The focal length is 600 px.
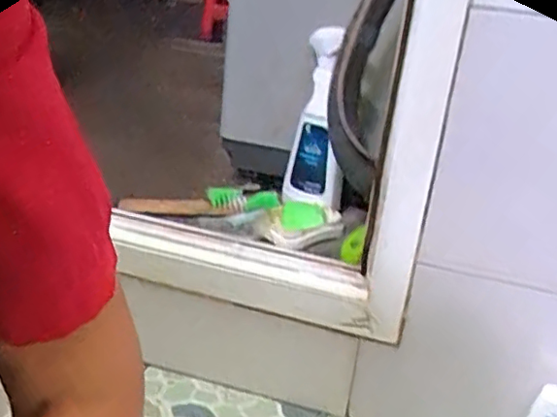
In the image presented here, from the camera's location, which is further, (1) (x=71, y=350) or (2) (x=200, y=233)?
(2) (x=200, y=233)

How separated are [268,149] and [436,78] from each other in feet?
1.180

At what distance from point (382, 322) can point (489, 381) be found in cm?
12.8

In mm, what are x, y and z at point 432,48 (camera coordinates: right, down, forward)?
(149, -155, 578)

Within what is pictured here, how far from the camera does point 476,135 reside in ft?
1.683

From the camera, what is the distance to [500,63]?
43.7 centimetres

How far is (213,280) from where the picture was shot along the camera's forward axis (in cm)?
71.7

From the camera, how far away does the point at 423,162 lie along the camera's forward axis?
60.4 cm

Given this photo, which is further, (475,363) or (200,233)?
(200,233)

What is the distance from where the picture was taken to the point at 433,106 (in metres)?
0.589

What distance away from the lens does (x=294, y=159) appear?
87.5cm

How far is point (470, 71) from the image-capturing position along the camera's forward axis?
523mm

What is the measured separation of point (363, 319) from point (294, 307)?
0.077 m

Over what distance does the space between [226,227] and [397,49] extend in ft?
1.012

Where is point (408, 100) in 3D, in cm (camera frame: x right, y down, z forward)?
(13.7, -11.4, 63.0)

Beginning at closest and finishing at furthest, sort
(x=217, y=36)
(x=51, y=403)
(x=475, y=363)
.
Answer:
1. (x=51, y=403)
2. (x=475, y=363)
3. (x=217, y=36)

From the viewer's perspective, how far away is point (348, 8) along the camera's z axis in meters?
0.724

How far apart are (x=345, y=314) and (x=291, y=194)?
280 millimetres

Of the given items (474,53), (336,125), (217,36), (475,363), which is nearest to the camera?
(474,53)

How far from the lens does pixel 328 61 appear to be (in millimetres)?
780

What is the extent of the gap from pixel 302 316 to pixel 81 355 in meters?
0.397

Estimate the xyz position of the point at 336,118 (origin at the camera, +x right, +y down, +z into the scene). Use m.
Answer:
(0.070, -0.108, 0.719)

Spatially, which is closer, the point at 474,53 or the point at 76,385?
the point at 76,385
